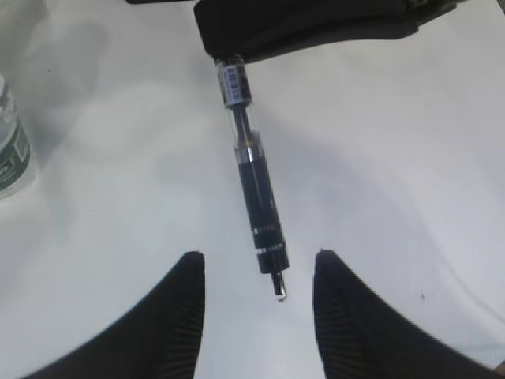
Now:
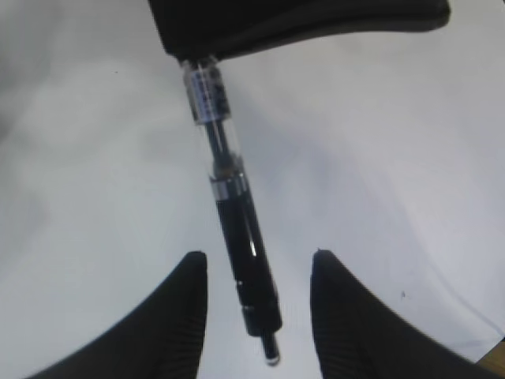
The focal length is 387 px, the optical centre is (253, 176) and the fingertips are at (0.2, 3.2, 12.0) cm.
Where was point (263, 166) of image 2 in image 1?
[283, 173]
